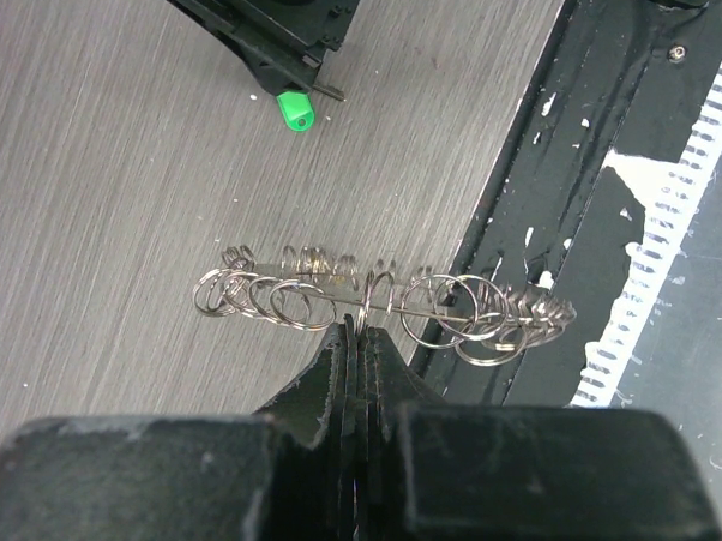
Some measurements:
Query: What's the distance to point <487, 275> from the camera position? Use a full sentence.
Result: The range from the camera to point <487, 275> is 33.5 cm.
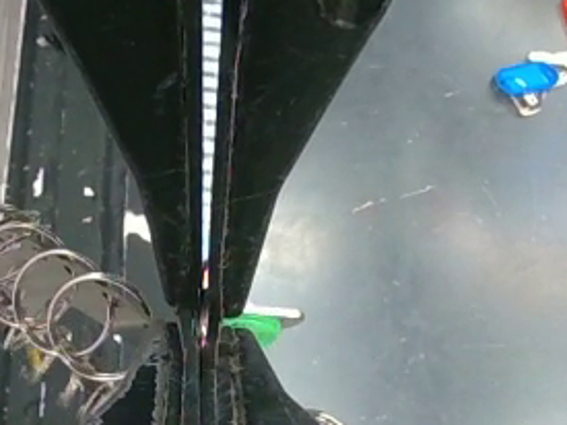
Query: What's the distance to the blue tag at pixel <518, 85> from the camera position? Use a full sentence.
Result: The range from the camera to the blue tag at pixel <518, 85> is 54.9 cm.
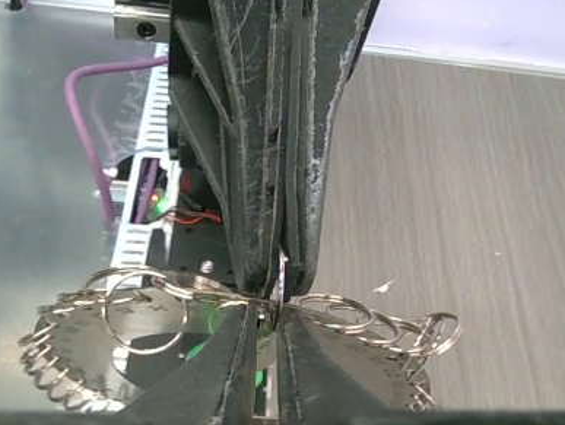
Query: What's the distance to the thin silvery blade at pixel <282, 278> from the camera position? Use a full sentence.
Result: The range from the camera to the thin silvery blade at pixel <282, 278> is 13.9 cm.
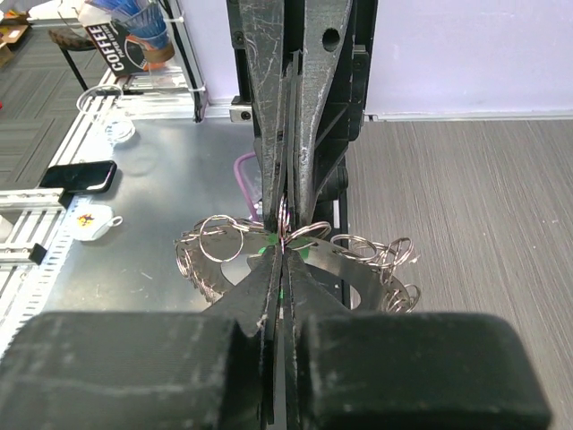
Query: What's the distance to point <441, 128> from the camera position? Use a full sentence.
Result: The range from the camera to point <441, 128> is 69.9 cm.
